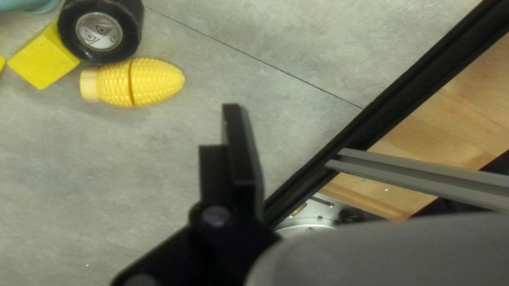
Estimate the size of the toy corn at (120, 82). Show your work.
Physical size ~ 8.0 cm
Opposite edges: (79, 82), (184, 82)
Size in pixels = 184 - 79 = 105 px
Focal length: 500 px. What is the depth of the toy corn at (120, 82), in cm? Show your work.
Depth = focal length * physical size / size in pixels = 500 * 8.0 / 105 = 38.1 cm
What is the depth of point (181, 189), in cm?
50.8
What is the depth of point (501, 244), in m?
0.077
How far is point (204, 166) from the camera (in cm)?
13.0
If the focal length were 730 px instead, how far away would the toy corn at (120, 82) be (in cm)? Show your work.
Depth = focal length * physical size / size in pixels = 730 * 8.0 / 105 = 55.6 cm
